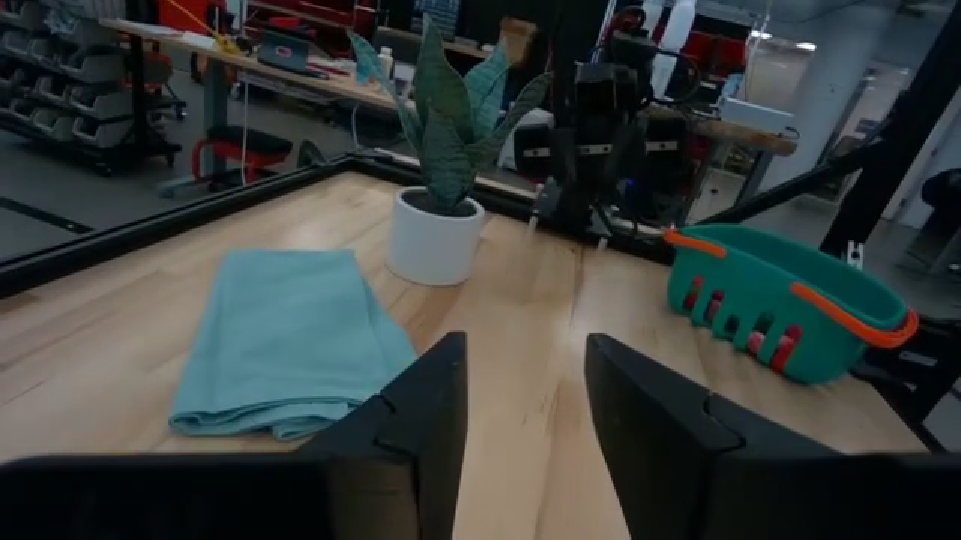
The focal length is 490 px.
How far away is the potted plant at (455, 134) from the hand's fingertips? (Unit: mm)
about 349 millimeters
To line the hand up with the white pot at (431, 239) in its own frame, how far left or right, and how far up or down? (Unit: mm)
63 millimeters left; 74 millimeters down
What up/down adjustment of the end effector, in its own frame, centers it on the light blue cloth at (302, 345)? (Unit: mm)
109 millimeters down
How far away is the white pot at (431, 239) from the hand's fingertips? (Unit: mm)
about 375 millimeters
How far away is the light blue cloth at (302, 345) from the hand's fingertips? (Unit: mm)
about 275 millimeters
